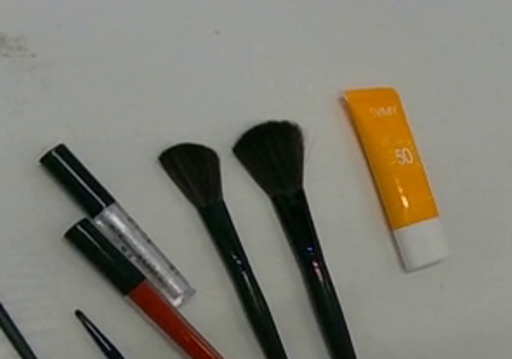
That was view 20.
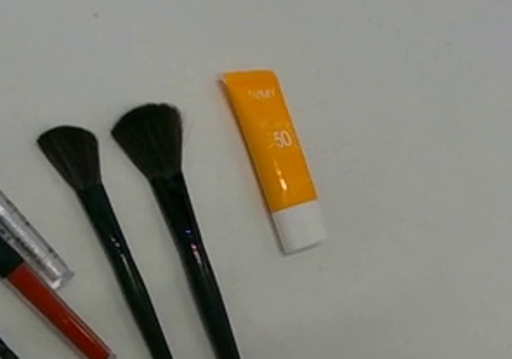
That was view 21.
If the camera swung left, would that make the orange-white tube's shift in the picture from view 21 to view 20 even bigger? Yes.
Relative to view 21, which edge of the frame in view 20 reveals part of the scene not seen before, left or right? Left.
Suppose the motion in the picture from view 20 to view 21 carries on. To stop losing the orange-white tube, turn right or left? Left.
